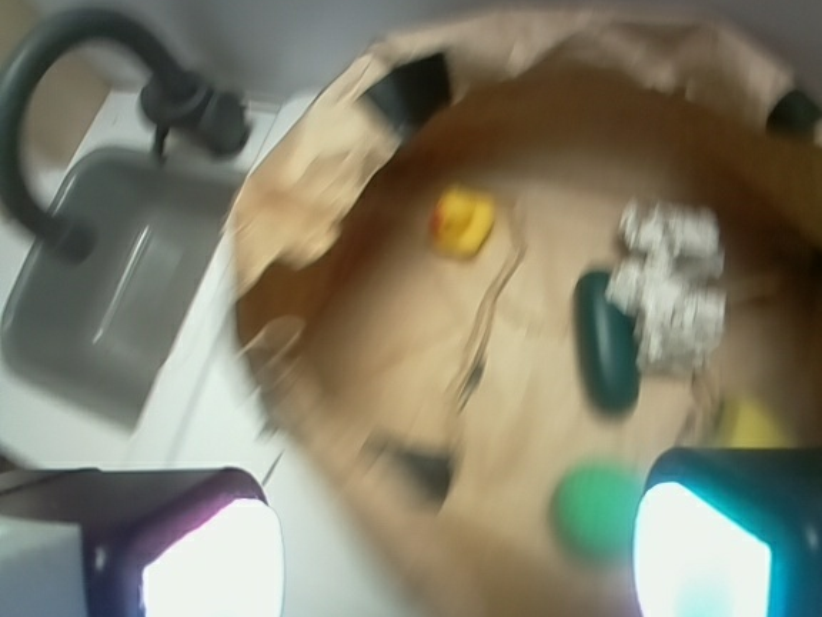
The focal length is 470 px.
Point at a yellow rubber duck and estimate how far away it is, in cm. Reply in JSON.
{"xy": [464, 210], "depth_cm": 23.8}
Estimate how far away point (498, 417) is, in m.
0.231
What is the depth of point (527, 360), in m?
0.236
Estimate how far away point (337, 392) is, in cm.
24.5
